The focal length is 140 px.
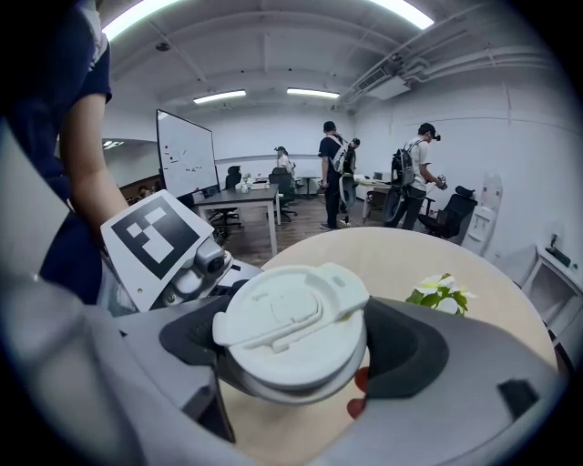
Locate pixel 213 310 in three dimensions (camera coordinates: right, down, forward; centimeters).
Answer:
(-4.7, 4.7, 6.7)

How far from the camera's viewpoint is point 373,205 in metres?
2.308

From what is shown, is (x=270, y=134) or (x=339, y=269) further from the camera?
(x=270, y=134)

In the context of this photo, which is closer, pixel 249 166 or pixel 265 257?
pixel 265 257

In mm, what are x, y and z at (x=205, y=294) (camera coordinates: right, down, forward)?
(-75, 54, 99)

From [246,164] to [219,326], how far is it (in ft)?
13.446

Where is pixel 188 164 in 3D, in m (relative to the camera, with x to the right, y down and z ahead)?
(-1.128, -0.702, 1.164)

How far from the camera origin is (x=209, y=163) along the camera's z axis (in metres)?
1.596

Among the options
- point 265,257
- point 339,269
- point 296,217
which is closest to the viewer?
point 339,269

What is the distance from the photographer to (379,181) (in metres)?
2.486

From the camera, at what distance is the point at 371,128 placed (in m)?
2.750

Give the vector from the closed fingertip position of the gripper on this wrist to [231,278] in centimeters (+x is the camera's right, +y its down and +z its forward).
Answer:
(-5.6, -0.5, 2.0)

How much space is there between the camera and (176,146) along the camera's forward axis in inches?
37.54

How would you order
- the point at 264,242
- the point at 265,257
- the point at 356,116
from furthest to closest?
the point at 356,116
the point at 264,242
the point at 265,257

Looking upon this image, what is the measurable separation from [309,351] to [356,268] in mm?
369

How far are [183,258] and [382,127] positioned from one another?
396.9 centimetres

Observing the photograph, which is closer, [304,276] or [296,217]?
[304,276]

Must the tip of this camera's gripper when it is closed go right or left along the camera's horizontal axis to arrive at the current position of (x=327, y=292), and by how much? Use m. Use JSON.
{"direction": "right", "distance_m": 0.027}

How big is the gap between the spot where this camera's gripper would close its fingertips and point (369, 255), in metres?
0.411

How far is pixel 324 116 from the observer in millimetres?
3153

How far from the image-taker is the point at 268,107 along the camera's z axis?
291.9 centimetres

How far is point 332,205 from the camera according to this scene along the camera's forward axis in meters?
1.915

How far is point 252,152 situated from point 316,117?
2013mm

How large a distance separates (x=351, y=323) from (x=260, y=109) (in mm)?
4415

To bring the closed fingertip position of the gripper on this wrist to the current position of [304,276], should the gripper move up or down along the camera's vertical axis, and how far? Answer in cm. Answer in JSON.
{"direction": "up", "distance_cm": 2.1}

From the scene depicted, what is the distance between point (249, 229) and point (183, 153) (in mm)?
1431

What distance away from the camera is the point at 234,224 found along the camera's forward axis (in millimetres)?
2275
